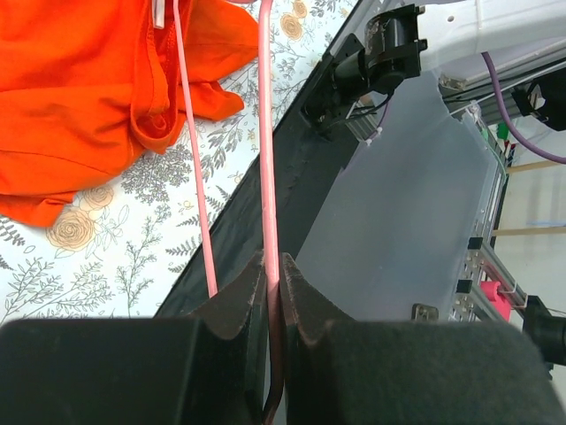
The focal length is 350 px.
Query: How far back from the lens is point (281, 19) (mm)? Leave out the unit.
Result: 499
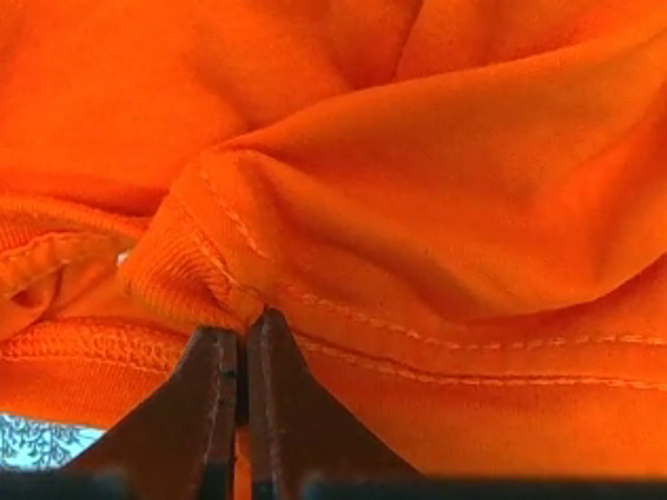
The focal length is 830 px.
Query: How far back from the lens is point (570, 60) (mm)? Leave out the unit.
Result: 135
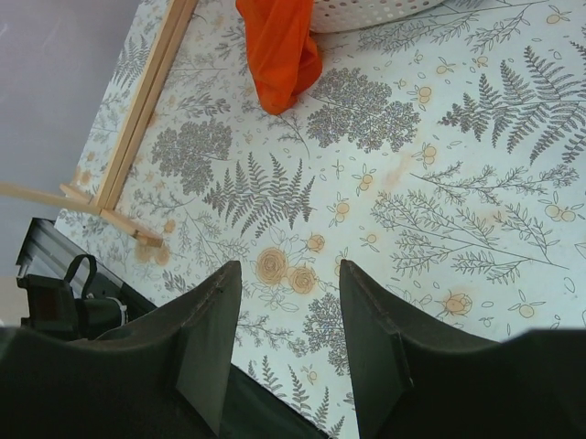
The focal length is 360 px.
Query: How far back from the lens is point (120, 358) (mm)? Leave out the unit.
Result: 47
